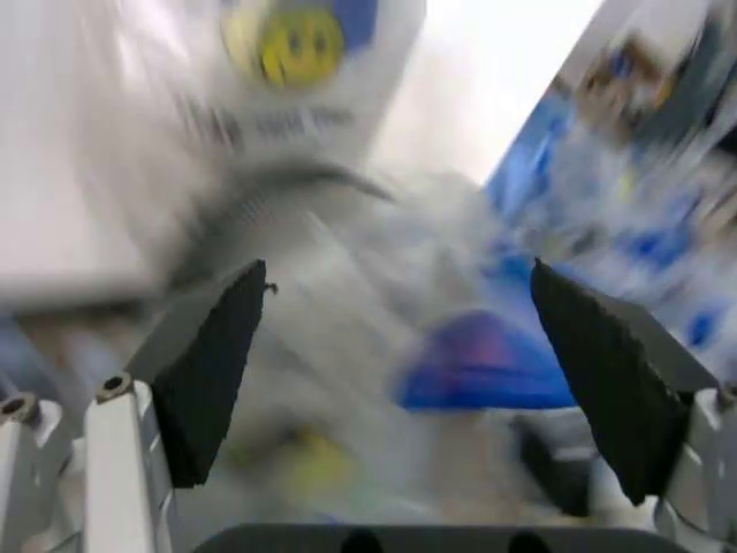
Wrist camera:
Question: What's the z-distance of the spot at pixel 116,296 from the camera? I need it in cm.
Answer: approximately 50 cm

Question: What is the Euclidean distance between the spot at pixel 210,88 and the spot at pixel 523,92? I need it in cm.
Answer: approximately 54 cm

Question: Need the farther of the spot at pixel 233,59 and the spot at pixel 523,92 from the camera.
Answer: the spot at pixel 523,92

Question: What's the camera depth reading for the spot at pixel 355,70? I need it in cm.
Answer: approximately 40 cm

